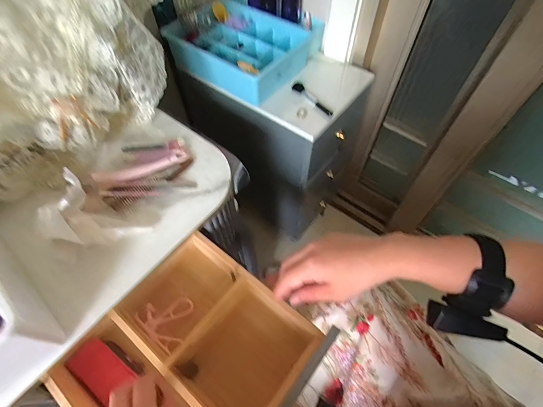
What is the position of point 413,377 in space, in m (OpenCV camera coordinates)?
(0.210, 0.258, 0.438)

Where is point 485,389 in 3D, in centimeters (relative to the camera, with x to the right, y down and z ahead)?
(31.3, 27.1, 43.3)

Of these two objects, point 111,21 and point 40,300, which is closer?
point 40,300

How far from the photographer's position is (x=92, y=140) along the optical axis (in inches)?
18.51

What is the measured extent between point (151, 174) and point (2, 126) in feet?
0.619

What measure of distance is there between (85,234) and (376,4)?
741 millimetres

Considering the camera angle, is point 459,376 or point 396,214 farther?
point 396,214

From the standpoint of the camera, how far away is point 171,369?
1.186 ft

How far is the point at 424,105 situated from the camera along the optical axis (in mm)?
1044

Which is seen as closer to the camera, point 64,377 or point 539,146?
point 64,377

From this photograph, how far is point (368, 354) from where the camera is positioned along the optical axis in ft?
1.574

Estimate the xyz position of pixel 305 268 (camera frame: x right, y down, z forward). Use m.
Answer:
(0.037, 0.071, 0.327)

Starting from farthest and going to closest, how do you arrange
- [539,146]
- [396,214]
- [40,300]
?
[396,214], [539,146], [40,300]

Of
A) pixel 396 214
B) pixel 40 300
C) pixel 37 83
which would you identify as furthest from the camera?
pixel 396 214

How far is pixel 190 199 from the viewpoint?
45.1 centimetres

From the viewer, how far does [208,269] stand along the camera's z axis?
0.512 meters

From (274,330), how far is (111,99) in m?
0.450

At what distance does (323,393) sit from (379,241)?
1.213 feet

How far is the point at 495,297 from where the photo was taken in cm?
29.0

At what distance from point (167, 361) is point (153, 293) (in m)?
0.137

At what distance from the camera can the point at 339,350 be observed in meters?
0.533

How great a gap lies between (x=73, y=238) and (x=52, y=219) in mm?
32

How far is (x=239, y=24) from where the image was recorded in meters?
0.721
